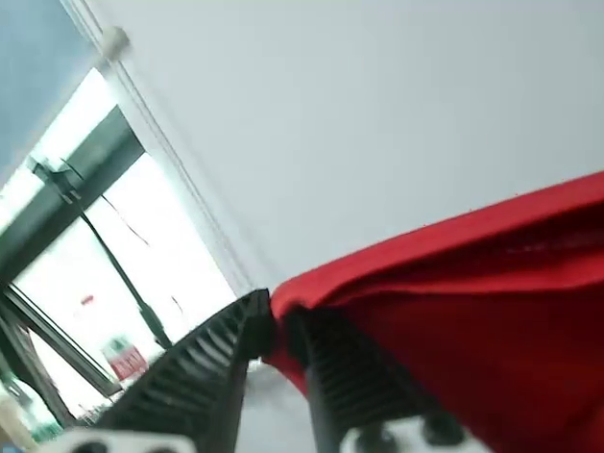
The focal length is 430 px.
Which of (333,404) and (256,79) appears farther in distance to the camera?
(256,79)

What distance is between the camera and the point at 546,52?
0.520 m

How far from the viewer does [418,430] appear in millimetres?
75

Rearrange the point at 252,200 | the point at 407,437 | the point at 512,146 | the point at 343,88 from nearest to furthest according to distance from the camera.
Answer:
the point at 407,437, the point at 512,146, the point at 343,88, the point at 252,200

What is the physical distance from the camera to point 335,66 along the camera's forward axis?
0.604m

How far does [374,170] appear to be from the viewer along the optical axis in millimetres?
614

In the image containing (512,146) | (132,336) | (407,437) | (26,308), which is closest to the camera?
(407,437)

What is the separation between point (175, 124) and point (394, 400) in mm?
687

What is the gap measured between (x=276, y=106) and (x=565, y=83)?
0.374 m

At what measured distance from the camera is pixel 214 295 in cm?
119.1

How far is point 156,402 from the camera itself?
85mm

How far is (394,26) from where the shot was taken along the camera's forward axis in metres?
0.570

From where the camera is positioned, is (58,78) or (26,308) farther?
(26,308)

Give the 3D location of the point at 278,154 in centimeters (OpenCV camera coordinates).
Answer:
(-3.5, -10.9, 65.7)

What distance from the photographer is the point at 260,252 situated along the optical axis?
70.0cm

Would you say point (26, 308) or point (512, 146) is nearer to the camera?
point (512, 146)

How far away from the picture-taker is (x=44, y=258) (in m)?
1.410

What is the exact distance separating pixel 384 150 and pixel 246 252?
0.275m

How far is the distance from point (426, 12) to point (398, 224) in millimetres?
277

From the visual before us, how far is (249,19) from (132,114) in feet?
0.825

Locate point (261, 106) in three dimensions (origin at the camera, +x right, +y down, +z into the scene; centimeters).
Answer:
(-6.1, -18.0, 65.0)

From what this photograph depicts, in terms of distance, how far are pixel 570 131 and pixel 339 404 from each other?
0.563 m

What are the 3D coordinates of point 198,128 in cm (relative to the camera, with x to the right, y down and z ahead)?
(-16.6, -15.6, 69.2)
